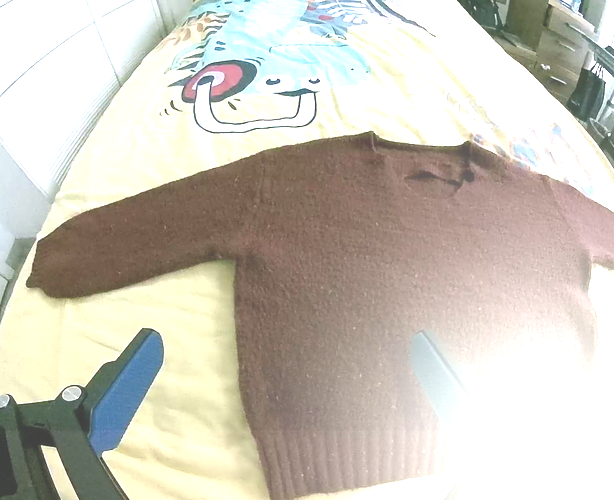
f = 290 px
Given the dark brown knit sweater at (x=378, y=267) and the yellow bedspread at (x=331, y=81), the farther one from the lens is the yellow bedspread.
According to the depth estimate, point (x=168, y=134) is 19.8 inches from the camera.
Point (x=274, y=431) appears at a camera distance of 10.1 inches.
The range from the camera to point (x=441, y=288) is 12.5 inches.
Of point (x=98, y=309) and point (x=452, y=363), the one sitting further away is point (x=98, y=309).
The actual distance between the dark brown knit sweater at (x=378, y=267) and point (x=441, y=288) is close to 3.2 inches.
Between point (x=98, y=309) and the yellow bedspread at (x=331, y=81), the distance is 24.1 inches.
